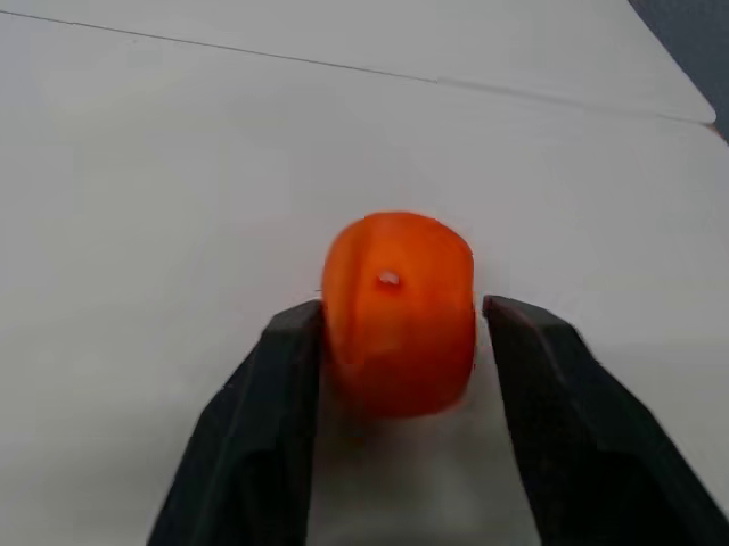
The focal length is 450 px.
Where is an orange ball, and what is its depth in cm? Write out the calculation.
Pixel: (399, 270)
Endpoints: (398, 213), (398, 416)
Apparent size = 416 - 213 = 203 px
Actual size ≈ 4.4 cm
Depth = focal length · actual size / apparent size = 450 · 4.4 / 203 = 9.8 cm
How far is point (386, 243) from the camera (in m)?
0.094
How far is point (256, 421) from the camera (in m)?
0.063
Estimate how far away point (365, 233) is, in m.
0.097
